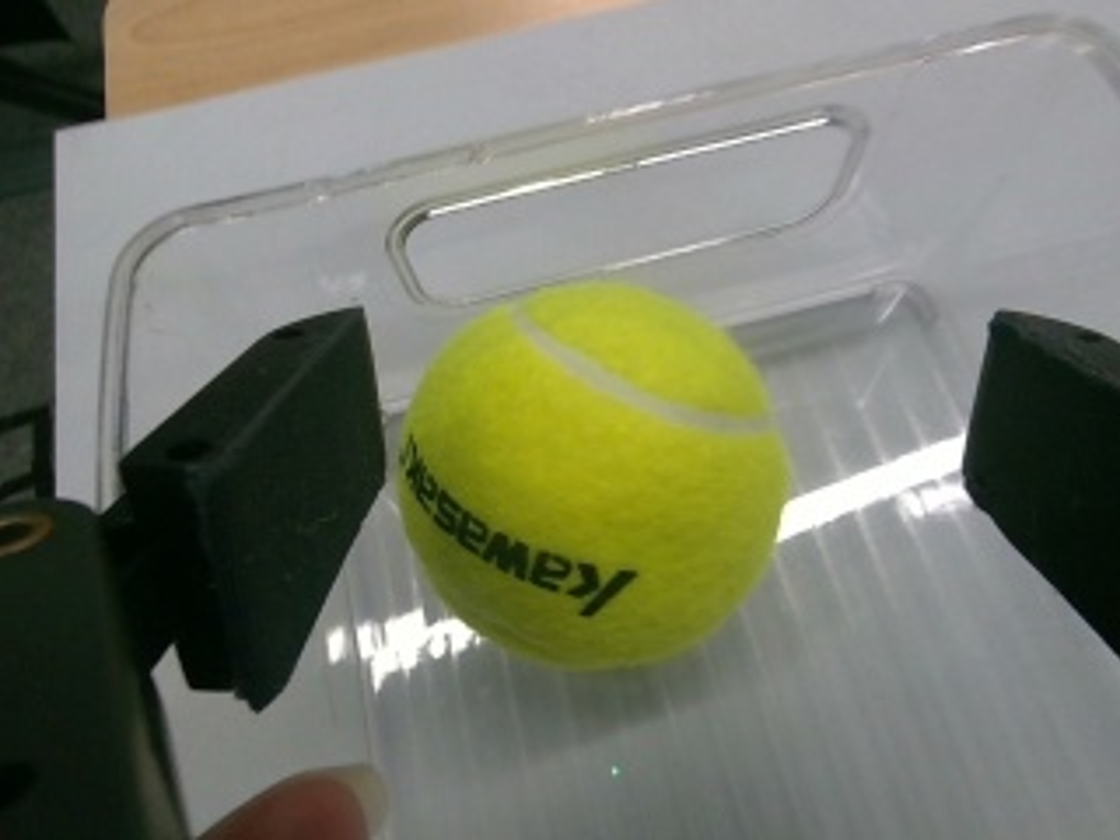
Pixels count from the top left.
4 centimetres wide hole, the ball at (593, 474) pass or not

No

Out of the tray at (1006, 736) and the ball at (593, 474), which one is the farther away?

The tray sits farther back.

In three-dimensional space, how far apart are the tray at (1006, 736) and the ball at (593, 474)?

Somewhere around 11 centimetres.

